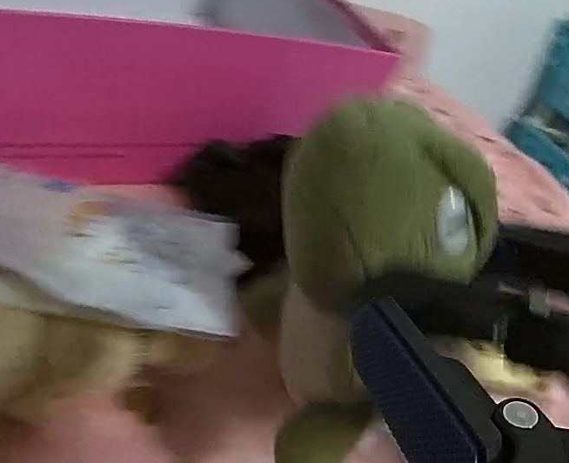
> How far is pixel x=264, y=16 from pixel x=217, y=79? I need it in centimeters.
20.3 cm
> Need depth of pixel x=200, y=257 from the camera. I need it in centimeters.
22.7 cm
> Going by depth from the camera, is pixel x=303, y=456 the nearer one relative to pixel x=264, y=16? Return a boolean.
true
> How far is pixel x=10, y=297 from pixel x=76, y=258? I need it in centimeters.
3.0 cm
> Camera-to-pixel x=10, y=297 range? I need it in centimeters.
17.1 cm
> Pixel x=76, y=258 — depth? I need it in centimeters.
18.9 cm
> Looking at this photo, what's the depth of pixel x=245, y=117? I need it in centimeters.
31.4 cm
